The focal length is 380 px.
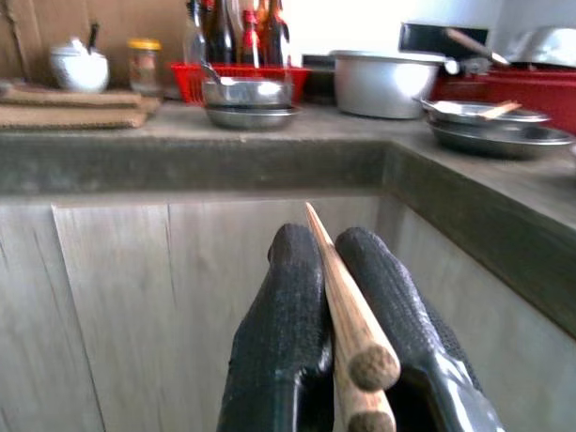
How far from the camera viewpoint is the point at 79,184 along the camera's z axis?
1.675 ft

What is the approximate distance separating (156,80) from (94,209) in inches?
19.66

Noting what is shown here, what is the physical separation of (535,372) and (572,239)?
0.473 feet

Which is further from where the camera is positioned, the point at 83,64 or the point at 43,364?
the point at 83,64

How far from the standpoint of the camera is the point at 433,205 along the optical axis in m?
0.466

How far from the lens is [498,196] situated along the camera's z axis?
1.164 feet

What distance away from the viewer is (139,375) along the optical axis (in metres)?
0.666

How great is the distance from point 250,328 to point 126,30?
1.047m

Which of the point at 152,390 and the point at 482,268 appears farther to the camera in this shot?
the point at 152,390

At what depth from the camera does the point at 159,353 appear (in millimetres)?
653

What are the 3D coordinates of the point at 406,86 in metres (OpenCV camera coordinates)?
(0.226, -0.246, 0.717)

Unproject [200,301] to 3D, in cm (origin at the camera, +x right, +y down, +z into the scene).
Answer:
(-14.1, 13.8, 62.0)

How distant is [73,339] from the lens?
61.6 cm

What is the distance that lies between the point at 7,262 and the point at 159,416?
386mm

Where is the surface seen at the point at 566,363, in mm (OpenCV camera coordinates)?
(232, 123, 318)

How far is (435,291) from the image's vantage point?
19.77 inches

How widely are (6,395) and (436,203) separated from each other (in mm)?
744

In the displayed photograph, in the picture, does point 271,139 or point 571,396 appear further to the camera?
point 271,139

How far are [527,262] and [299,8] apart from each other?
0.887 m

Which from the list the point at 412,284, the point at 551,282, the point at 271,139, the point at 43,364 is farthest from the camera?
the point at 43,364

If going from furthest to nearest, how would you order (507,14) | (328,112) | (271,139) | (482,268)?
(507,14) > (328,112) > (271,139) > (482,268)

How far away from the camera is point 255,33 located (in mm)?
814

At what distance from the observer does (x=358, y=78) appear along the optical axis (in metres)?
0.733
